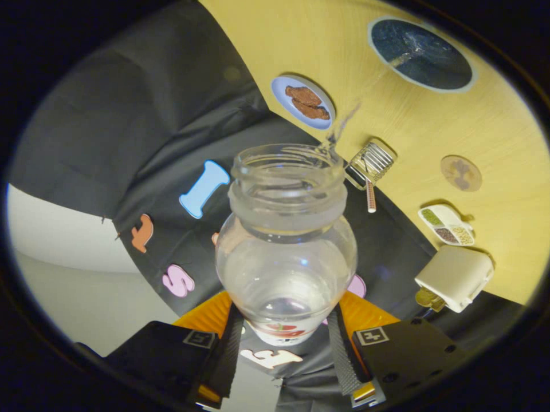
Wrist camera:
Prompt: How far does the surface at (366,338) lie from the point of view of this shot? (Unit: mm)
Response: around 55 millimetres

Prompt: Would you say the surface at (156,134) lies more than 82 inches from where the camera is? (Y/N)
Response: N

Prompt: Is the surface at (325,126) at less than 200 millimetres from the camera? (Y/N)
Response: N

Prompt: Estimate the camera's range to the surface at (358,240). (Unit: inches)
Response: around 26.4 inches

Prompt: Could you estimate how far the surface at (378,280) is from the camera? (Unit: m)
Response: around 0.632 metres

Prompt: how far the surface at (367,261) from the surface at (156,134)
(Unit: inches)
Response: around 51.3 inches

